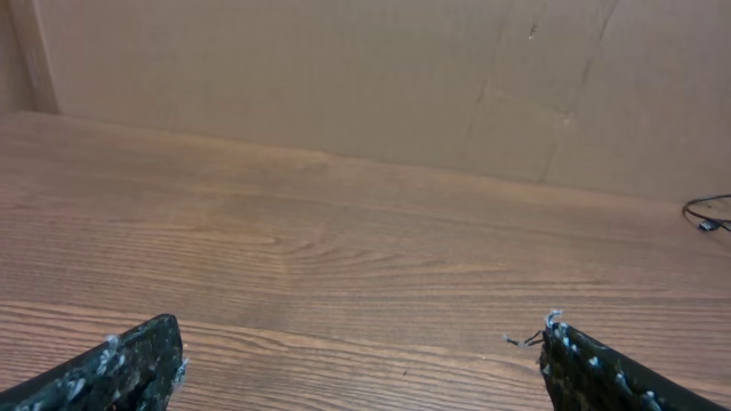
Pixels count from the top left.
Please report the distance between the lens and point (524, 389). [centimeters] Just the number.
Answer:
28.1
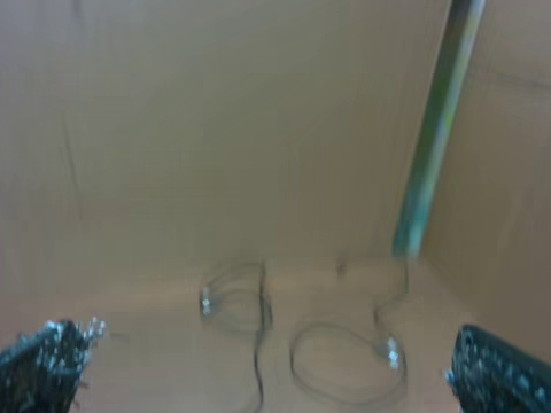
Please report the distance between the lens and point (400, 156). [centimeters] Just the number.
Answer:
77.8
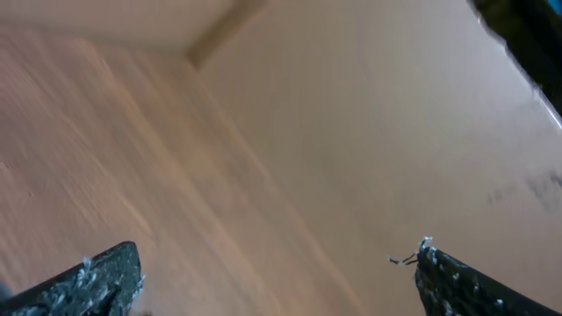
Please report the distance between the lens and point (355, 180). [centimeters] Just the number.
Answer:
92.0
